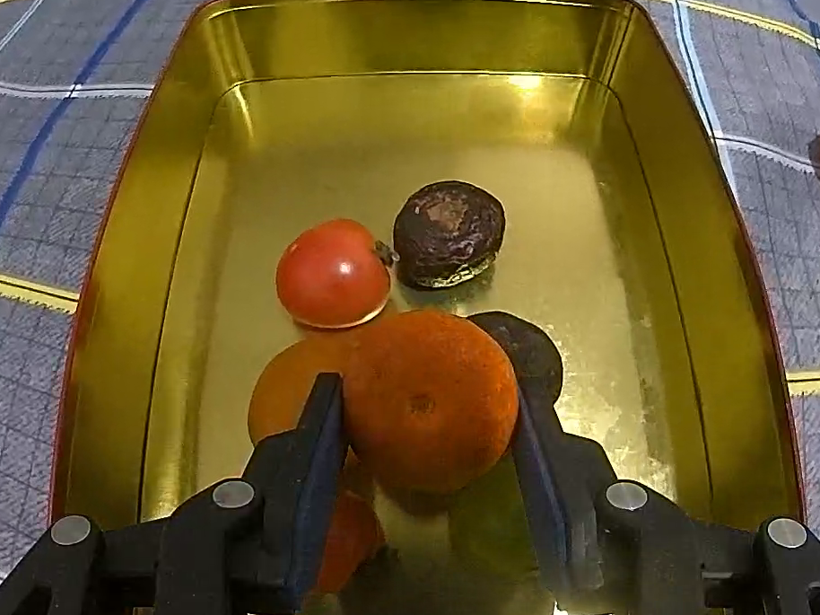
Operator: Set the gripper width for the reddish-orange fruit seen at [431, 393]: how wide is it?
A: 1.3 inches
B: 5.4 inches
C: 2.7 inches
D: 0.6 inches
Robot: A
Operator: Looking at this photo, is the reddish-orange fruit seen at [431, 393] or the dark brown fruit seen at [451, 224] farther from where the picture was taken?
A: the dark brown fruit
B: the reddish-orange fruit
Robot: A
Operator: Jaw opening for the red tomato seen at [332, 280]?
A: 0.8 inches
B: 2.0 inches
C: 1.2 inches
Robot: C
